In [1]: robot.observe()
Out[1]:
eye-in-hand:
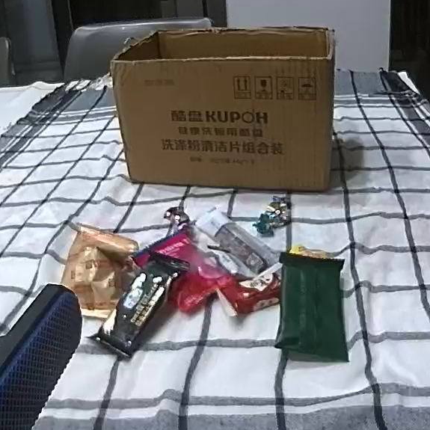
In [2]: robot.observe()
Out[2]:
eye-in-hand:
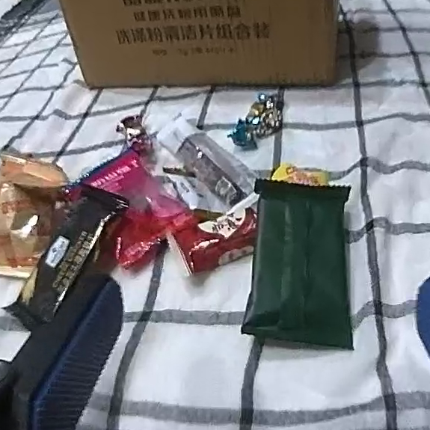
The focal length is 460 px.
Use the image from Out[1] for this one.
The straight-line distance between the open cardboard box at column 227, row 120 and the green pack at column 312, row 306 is 22 centimetres.
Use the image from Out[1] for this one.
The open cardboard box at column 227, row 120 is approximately 23 centimetres in width.
